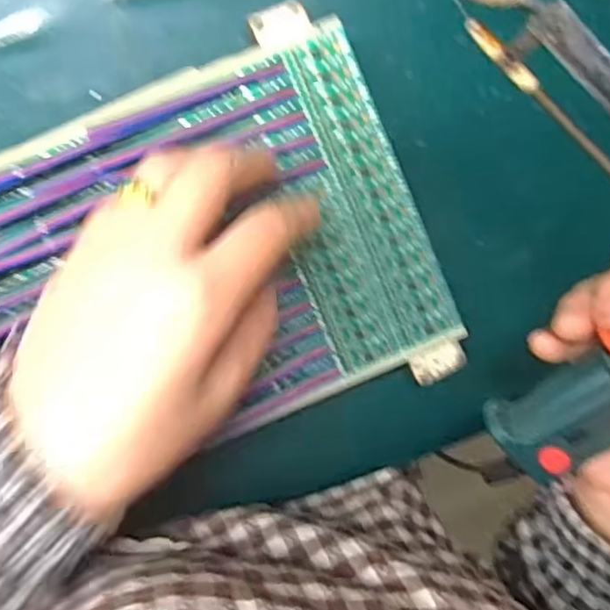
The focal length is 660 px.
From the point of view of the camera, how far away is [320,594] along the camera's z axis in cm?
26.6

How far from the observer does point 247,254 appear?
22.2cm

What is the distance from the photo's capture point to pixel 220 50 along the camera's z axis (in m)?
0.306

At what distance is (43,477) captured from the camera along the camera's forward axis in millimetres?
211

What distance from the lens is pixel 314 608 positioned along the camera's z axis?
0.843ft

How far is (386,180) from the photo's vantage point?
1.017ft

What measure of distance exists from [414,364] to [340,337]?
4.5 cm

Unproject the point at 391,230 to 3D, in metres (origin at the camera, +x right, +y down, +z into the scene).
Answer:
(0.041, -0.039, 0.318)

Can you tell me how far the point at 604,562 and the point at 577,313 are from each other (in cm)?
11.2

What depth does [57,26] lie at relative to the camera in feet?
0.960

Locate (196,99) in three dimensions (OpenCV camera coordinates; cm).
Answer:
(-5.1, -9.7, 28.9)

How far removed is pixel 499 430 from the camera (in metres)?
0.309

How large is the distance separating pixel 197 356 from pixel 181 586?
91 mm

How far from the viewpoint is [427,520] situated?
37.3cm

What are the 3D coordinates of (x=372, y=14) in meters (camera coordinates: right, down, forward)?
(0.035, -0.150, 0.315)

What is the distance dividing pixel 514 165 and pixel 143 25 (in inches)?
8.13
